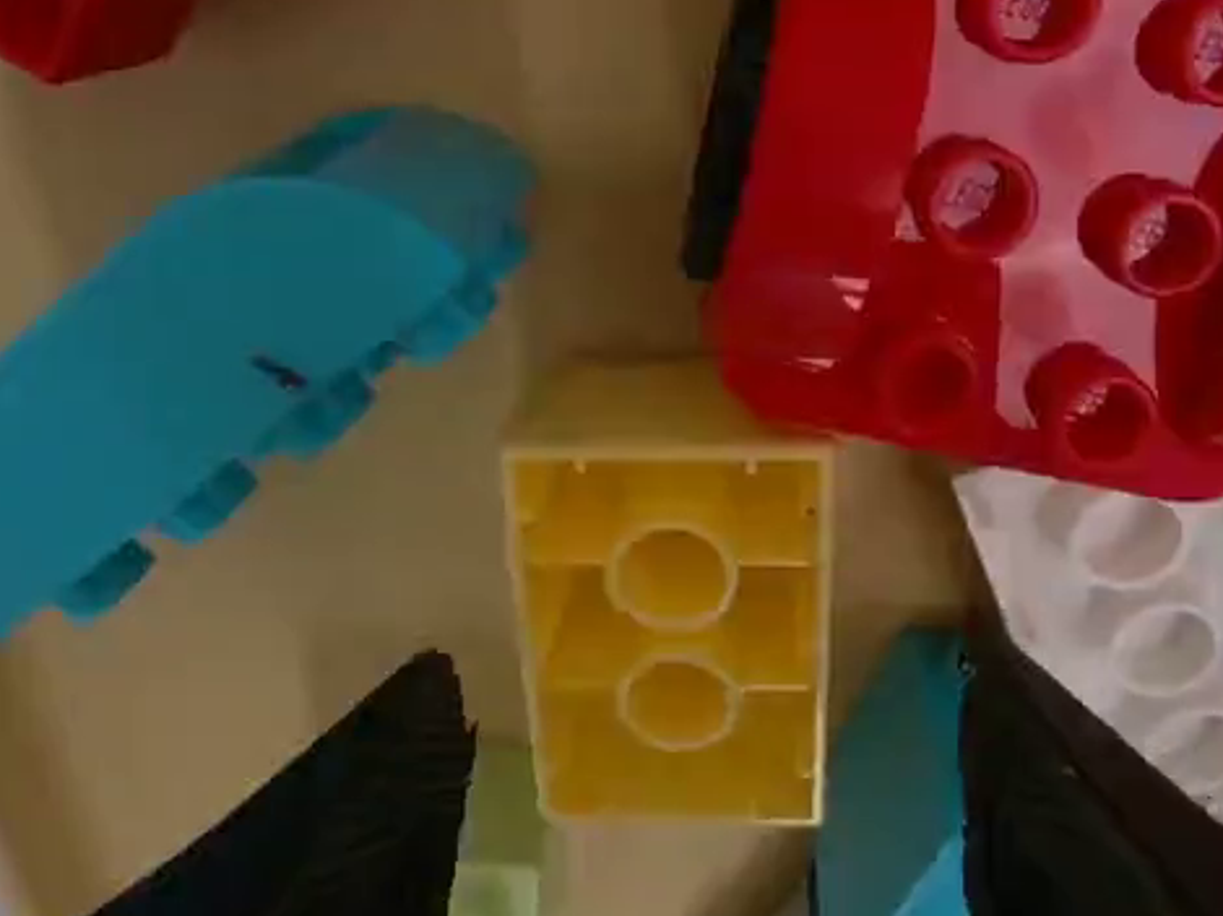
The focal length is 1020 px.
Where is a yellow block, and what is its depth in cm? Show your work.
Pixel: (672, 646)
Edge pixels: (660, 820), (672, 360)
Apparent size = √((672 − 660)² + (820 − 360)²) = 460 px
True size ≈ 5.0 cm
Depth = focal length × true size / apparent size = 1020 × 5.0 / 460 = 11.1 cm
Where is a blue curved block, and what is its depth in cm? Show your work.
Pixel: (193, 347)
Edge pixels: (124, 237), (291, 456)
Apparent size = √((291 − 124)² + (456 − 237)²) = 275 px
True size ≈ 2.4 cm
Depth = focal length × true size / apparent size = 1020 × 2.4 / 275 = 8.9 cm
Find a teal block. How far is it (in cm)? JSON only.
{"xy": [888, 802], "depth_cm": 11.6}
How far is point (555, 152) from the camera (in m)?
0.109
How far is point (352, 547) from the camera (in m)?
0.130
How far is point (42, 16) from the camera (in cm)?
8.4
